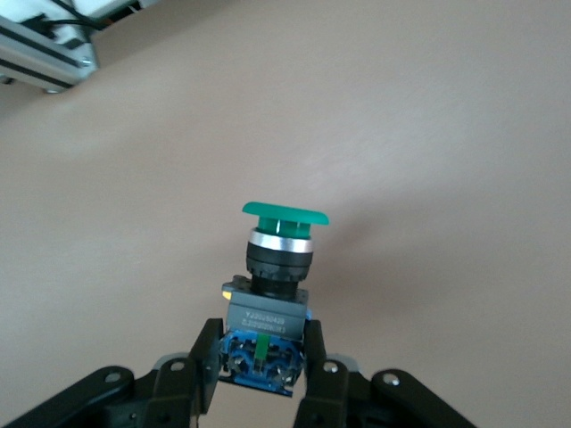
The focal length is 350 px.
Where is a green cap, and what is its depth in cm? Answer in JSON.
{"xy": [284, 211], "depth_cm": 14.4}
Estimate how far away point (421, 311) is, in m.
0.365
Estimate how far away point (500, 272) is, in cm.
34.8
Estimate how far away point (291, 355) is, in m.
0.138
